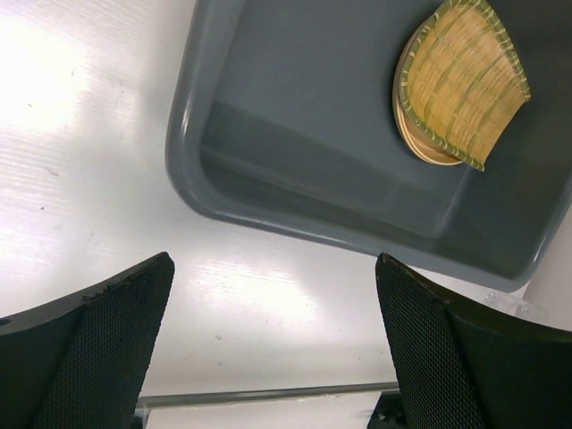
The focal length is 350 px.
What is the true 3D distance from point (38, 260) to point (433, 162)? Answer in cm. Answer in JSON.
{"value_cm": 47.3}
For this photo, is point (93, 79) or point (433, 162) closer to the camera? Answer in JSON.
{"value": "point (93, 79)"}
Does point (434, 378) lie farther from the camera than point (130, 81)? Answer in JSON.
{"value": false}
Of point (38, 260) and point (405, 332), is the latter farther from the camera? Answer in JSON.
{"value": false}
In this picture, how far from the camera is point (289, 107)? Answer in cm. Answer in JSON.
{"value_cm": 39.5}
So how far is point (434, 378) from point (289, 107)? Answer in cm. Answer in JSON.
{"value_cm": 34.7}
